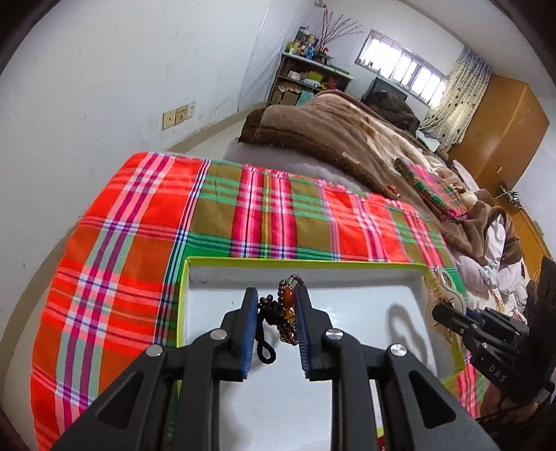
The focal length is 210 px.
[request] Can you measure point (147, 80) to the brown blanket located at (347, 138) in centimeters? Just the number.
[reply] 77.5
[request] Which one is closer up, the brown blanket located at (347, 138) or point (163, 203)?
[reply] point (163, 203)
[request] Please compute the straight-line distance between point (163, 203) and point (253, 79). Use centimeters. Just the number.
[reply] 170.7
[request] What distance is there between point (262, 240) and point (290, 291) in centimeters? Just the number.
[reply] 9.5
